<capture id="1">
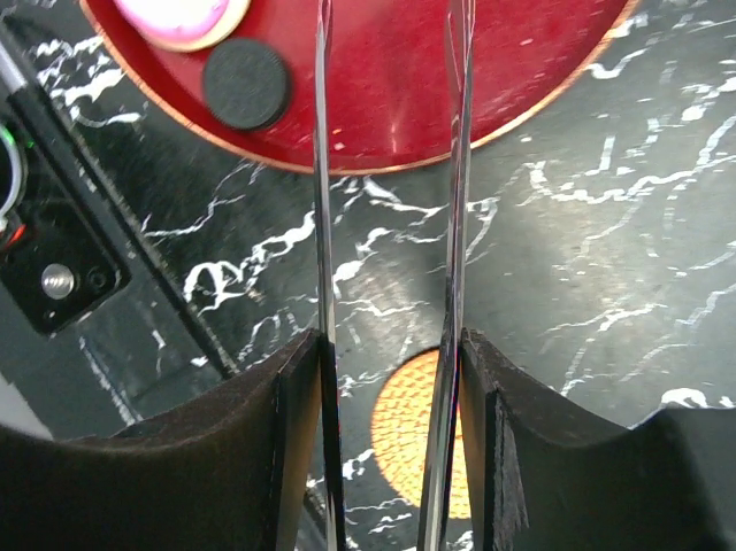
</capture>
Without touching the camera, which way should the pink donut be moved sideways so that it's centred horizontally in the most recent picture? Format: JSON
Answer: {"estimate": "right"}
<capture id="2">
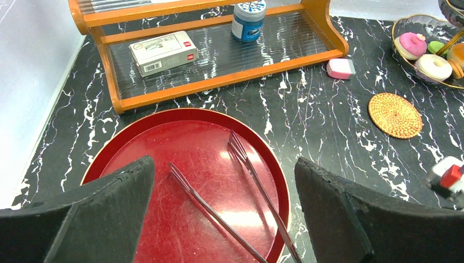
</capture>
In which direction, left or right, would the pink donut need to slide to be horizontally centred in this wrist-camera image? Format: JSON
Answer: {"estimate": "left"}
